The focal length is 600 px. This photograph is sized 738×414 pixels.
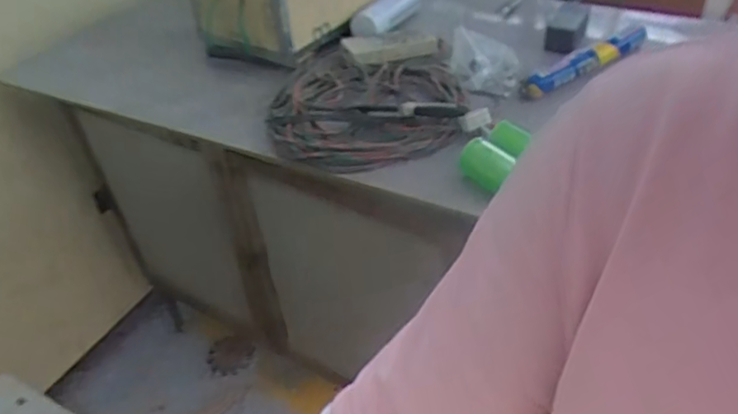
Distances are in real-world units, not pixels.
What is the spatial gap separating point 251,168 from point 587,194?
2.789 ft

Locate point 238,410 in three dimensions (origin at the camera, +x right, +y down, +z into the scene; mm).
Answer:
(-367, 571, 1676)

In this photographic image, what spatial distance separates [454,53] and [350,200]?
342mm

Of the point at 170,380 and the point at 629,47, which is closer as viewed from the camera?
the point at 629,47

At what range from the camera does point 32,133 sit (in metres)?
1.285

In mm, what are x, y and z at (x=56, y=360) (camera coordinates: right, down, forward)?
(-895, 441, 1710)

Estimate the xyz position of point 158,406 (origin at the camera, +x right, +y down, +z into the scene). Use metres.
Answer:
(-0.645, 0.609, 1.825)

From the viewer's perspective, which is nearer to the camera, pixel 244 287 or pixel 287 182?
pixel 287 182

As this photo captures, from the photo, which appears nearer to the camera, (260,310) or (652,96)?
(652,96)

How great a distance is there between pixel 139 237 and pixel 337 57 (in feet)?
2.501

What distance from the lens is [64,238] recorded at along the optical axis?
153.6 cm

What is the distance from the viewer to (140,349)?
6.013 ft

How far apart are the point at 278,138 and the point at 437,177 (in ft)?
0.857

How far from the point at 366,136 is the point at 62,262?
107.2 centimetres

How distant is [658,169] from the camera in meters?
0.235

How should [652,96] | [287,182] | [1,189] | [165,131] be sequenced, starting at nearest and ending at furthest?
[652,96], [287,182], [165,131], [1,189]

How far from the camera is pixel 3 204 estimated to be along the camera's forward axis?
140.0cm

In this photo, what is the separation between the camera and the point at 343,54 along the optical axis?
109.4cm

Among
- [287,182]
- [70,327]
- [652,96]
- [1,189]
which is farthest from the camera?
[70,327]

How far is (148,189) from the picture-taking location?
52.32 inches

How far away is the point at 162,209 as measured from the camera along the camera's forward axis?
4.516ft

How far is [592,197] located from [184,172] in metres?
1.067

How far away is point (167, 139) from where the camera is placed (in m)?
1.122
